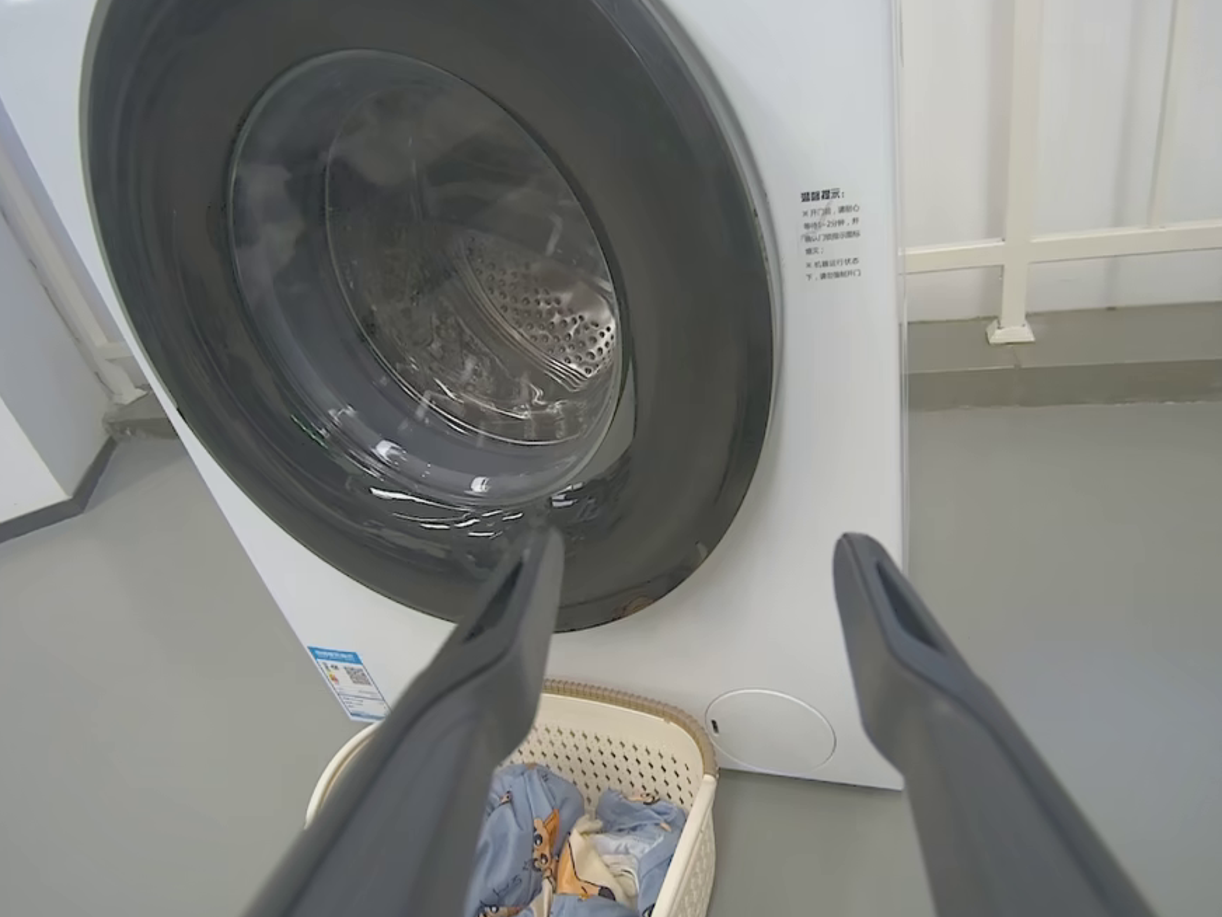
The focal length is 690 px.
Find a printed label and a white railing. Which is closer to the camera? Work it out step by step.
Printed label: pixel (828, 209), depth ≈ 33.9 cm
White railing: pixel (1022, 247), depth ≈ 103.5 cm
Compare the depths: 33.9 < 103.5
Answer: printed label
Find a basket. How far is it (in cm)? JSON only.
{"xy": [611, 738], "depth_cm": 55.8}
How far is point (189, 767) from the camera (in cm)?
73.4
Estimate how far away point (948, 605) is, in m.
0.745
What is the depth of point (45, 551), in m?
1.307
